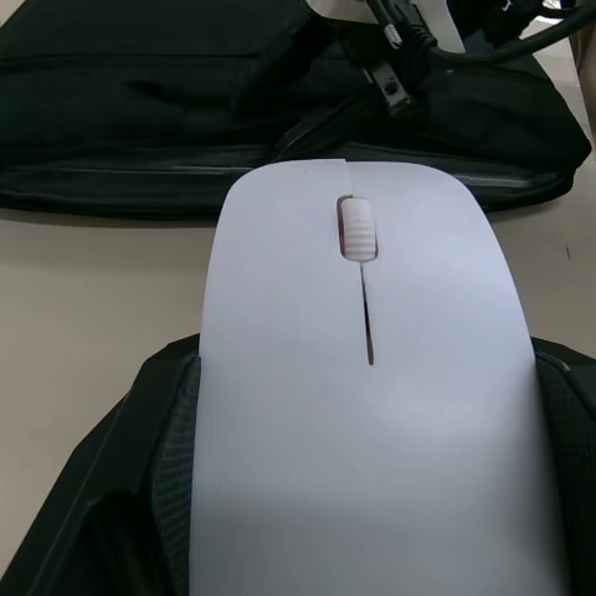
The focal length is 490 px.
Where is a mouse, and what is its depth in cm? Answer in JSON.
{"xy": [373, 456], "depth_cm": 7.1}
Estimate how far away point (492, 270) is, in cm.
8.7
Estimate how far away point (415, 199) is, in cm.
9.8
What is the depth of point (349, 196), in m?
0.097
